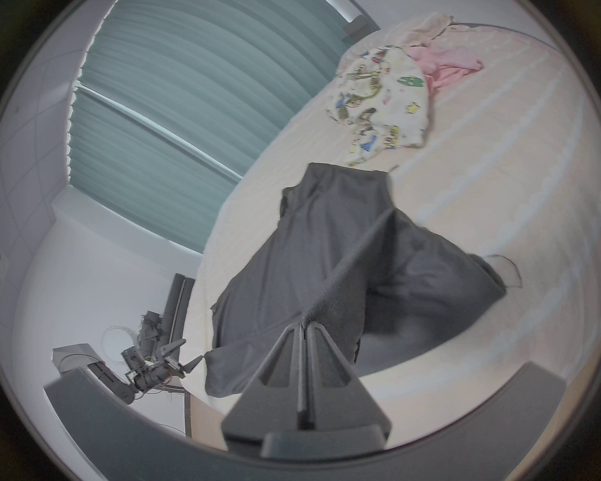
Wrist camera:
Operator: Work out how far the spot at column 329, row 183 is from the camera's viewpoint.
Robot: 30.0 cm
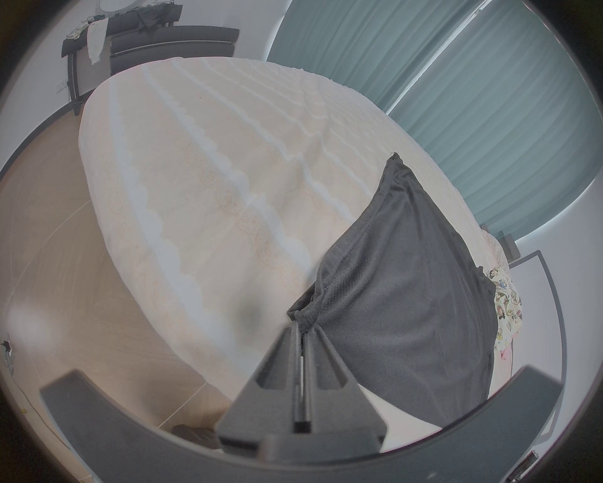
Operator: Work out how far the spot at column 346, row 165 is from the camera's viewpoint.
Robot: 22.0 cm
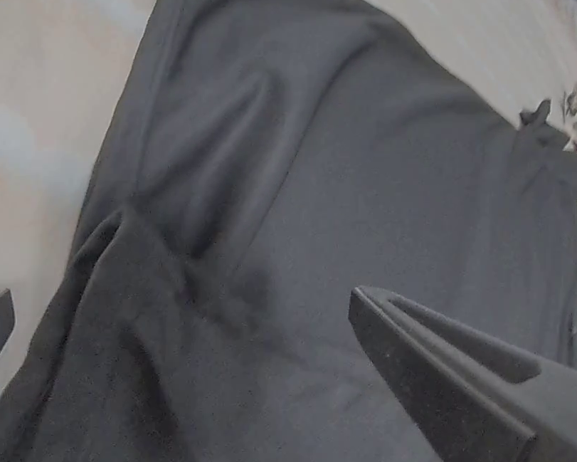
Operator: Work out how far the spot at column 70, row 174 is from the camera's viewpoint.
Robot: 11.2 cm
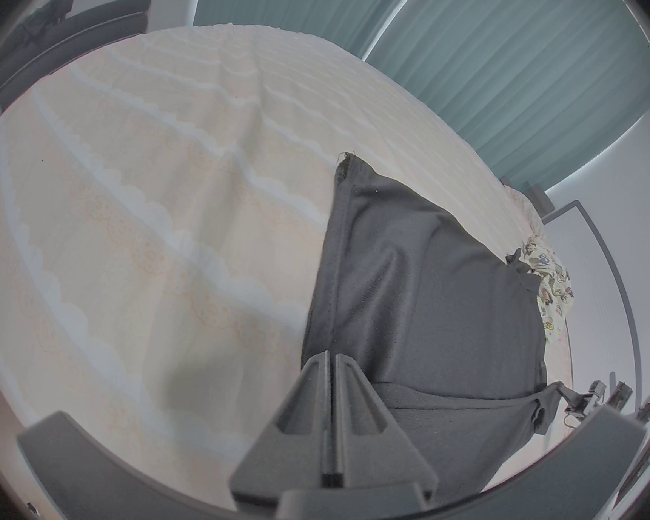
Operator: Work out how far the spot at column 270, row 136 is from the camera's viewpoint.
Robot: 16.5 cm
